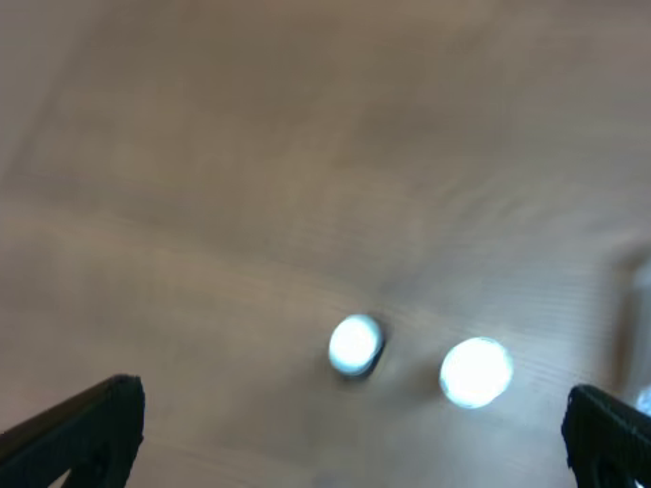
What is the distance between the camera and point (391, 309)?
40.0 cm.

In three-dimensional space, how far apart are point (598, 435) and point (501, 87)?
43.8 cm.

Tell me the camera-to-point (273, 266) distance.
43.7 cm.

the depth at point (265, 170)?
47.3 cm.

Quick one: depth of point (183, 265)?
45.8 cm.

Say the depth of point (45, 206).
51.7 cm.

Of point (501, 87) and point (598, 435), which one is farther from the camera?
Point (501, 87).

